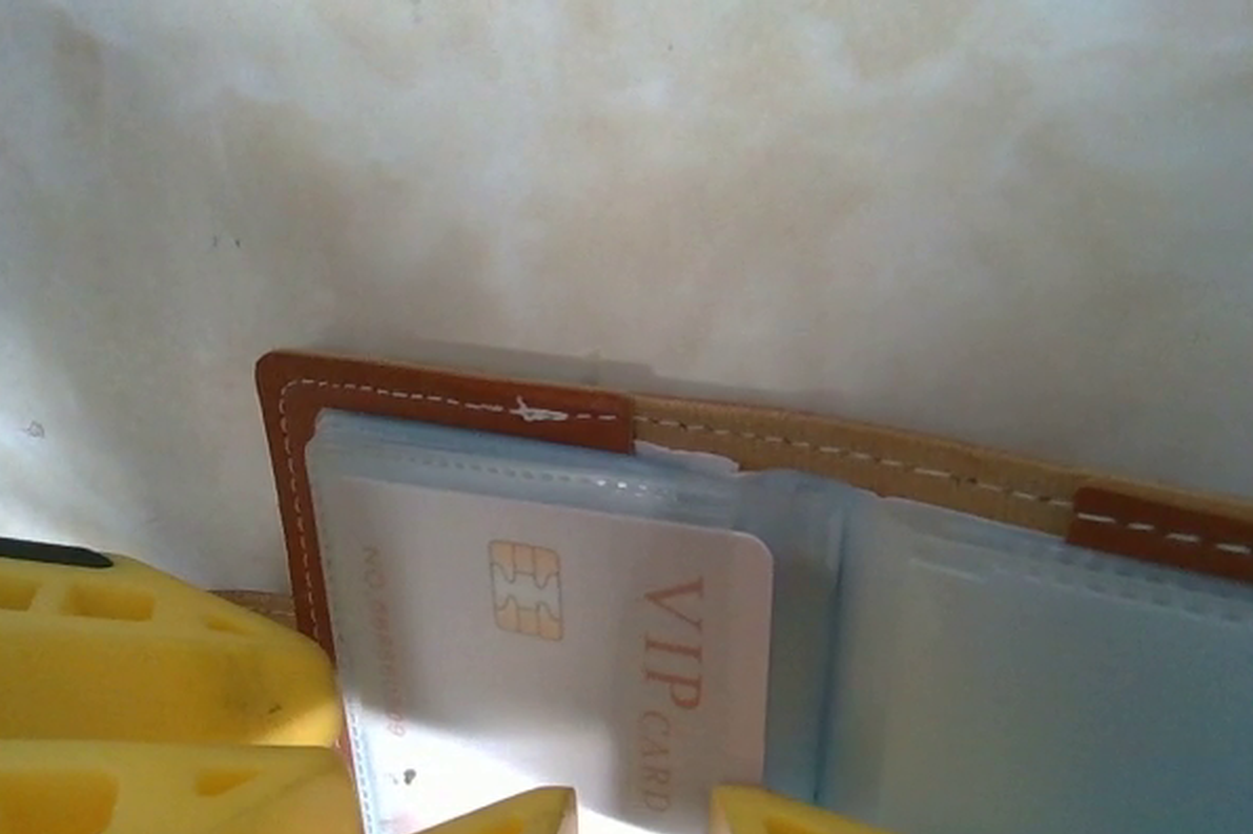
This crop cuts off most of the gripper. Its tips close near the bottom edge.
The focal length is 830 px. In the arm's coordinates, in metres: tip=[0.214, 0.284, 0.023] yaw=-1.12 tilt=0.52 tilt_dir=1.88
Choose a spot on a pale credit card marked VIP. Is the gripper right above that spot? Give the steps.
Pale credit card marked VIP: at (602, 654)
Going straight down, the gripper lands at: (661, 807)
Gap right in the image ≈ -0.008 m
Gap up in the image ≈ 0.018 m
Image right, in the arm's axes = (cos(yaw), sin(yaw)) = (cos(-1.12), sin(-1.12)) = (0.436, -0.900)
Image up, in the arm's axes = (-sin(yaw), cos(yaw)) = (0.900, 0.436)
Move = gap right · image right + gap up · image up = -0.008 · (0.436, -0.900) + 0.018 · (0.900, 0.436) = (0.013, 0.015) m
New position = tip + move = (0.214, 0.284) + (0.013, 0.015) = (0.227, 0.299) m
Length of the move = √(0.013² + 0.015²) = 0.01985 m
Lined up (within 0.02 m)? 0.01985 < 0.02, so yes
